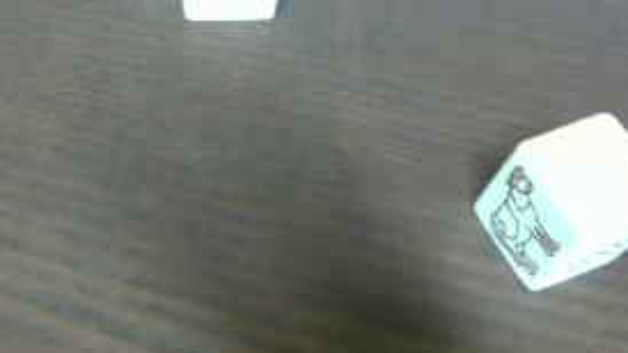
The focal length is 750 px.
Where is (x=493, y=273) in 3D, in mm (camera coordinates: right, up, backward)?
(47, -27, -215)

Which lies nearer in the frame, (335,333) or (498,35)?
(335,333)

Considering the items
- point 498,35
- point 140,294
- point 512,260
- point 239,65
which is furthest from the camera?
point 498,35

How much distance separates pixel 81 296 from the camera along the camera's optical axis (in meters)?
0.186

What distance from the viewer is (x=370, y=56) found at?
0.252 metres

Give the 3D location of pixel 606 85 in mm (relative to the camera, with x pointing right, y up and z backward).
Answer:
(90, 28, -263)

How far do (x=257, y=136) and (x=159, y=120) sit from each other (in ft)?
0.098

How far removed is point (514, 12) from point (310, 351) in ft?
0.477

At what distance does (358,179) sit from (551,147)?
0.167ft

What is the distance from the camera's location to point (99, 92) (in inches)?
8.79

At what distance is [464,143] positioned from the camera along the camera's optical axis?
239 mm

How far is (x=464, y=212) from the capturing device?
22.5 cm

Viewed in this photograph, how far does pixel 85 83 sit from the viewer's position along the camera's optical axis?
224 mm

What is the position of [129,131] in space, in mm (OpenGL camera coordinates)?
(-55, 14, -218)

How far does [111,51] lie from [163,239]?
0.229ft

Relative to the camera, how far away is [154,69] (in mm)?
232

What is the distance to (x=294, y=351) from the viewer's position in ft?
0.624

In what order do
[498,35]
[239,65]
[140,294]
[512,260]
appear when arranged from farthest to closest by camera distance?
[498,35] > [239,65] > [512,260] > [140,294]

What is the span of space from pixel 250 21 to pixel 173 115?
47 mm

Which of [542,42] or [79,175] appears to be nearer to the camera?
[79,175]

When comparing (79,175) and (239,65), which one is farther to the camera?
(239,65)

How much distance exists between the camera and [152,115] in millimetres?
223

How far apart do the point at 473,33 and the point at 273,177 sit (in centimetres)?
9.1
